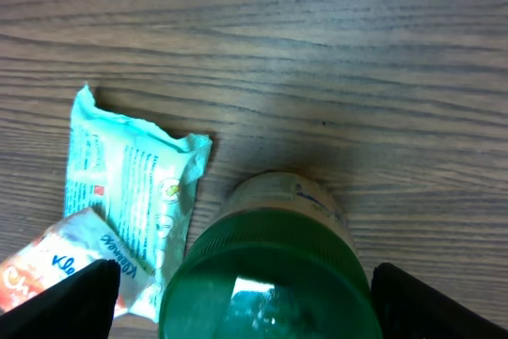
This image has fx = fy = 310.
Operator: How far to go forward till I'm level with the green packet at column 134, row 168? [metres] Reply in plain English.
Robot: For the fingertips to be even with the green packet at column 134, row 168, the arm must advance 0.058 m.
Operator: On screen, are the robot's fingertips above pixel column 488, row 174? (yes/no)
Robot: No.
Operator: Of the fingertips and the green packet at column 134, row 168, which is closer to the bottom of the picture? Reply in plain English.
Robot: The fingertips are closer to the bottom edge than the green packet at column 134, row 168.
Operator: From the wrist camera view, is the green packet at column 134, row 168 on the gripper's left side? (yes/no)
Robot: yes
